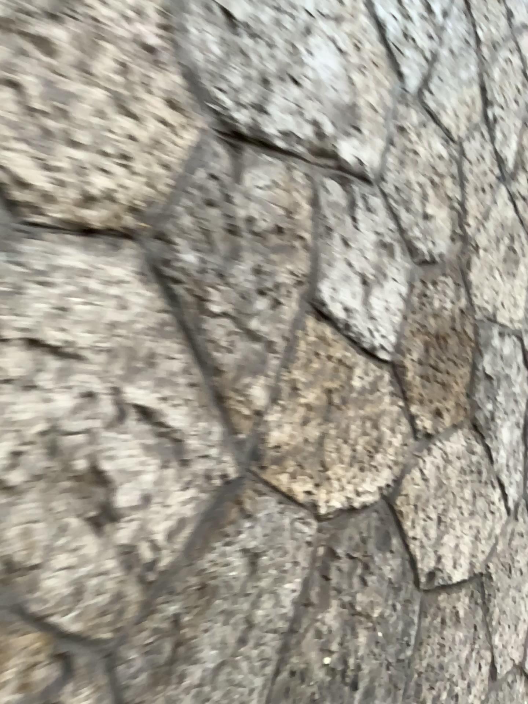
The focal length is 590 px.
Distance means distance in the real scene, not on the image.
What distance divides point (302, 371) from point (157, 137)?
1.47ft

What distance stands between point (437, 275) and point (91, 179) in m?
0.91

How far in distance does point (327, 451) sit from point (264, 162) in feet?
1.68

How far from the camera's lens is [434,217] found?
138cm

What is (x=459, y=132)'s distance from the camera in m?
1.48

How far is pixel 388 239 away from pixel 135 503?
76 centimetres

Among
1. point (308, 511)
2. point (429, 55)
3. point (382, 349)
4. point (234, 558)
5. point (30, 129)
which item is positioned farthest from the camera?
point (429, 55)

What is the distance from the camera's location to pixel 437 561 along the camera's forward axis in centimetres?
140

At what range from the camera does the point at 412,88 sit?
1.31m

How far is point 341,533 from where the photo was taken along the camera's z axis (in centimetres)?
112

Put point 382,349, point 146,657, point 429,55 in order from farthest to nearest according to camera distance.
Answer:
point 429,55, point 382,349, point 146,657

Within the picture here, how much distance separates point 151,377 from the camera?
2.59ft

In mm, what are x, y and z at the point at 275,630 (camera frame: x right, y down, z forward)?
(20, 470, 972)

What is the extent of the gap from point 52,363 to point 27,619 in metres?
0.29

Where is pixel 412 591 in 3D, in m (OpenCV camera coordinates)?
(0.33, 0.55, 1.31)

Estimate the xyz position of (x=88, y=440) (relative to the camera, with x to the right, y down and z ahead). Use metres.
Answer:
(-0.21, 0.12, 0.72)

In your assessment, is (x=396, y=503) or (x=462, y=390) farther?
(x=462, y=390)

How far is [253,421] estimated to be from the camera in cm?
93

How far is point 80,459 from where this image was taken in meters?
0.71

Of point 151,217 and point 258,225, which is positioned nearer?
point 151,217

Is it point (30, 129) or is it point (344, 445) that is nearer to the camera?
point (30, 129)

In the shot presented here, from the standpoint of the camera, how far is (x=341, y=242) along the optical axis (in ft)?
3.64

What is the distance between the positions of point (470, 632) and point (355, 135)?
127cm
